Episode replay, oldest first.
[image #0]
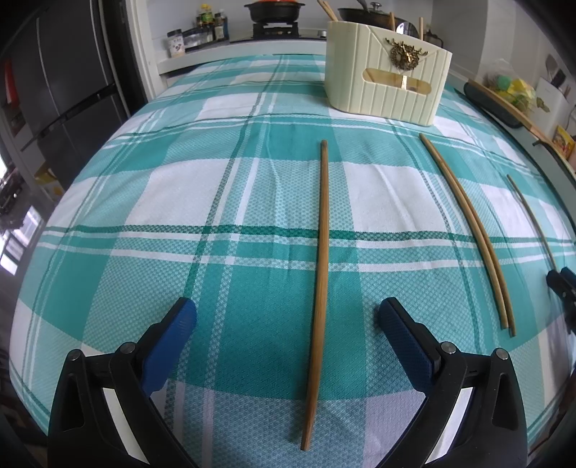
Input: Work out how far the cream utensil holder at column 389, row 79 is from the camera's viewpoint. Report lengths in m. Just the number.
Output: 0.20
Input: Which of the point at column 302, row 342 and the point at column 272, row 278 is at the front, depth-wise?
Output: point at column 302, row 342
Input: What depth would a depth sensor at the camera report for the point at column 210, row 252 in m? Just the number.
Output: 0.13
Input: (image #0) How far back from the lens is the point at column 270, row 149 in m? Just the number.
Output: 0.19
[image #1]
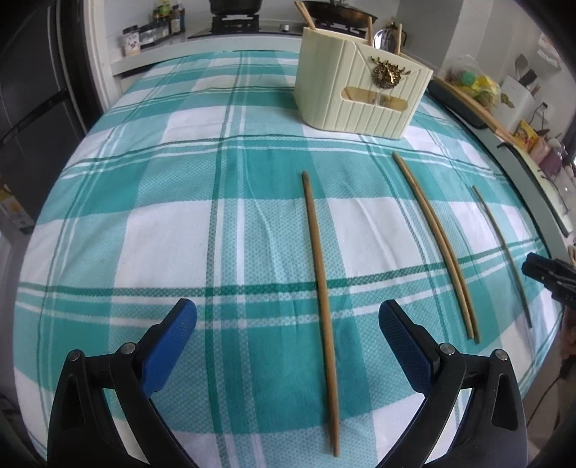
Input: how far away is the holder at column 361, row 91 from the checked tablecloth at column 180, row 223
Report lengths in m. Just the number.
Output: 0.23
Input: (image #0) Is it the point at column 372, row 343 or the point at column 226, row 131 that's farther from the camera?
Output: point at column 226, row 131
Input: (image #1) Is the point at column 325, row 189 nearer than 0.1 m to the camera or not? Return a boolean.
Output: False
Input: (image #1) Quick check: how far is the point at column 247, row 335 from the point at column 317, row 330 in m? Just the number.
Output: 0.04
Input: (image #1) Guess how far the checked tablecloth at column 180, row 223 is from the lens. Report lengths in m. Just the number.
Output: 0.16
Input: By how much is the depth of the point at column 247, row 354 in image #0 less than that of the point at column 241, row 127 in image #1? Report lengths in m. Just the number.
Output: 0.14
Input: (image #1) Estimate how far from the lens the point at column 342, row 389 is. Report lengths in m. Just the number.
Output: 0.11
